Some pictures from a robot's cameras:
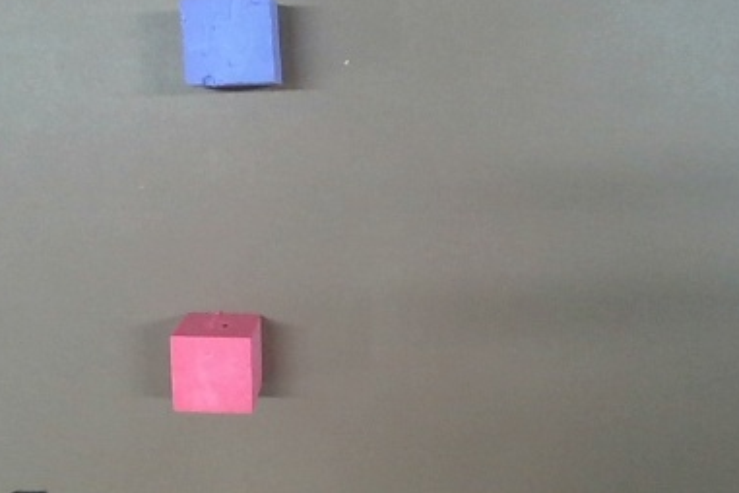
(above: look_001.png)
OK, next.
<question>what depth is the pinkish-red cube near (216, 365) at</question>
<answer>The depth is 55.0 centimetres.</answer>
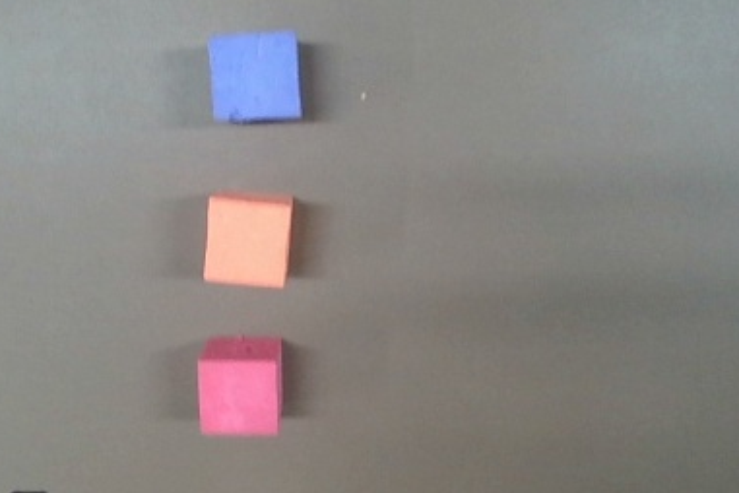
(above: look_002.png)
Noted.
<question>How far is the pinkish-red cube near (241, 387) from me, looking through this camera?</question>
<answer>Depth: 57.0 centimetres.</answer>
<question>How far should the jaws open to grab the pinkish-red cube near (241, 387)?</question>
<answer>Looks like 6.6 centimetres.</answer>
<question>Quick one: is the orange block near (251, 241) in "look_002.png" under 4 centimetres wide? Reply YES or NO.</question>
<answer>NO</answer>
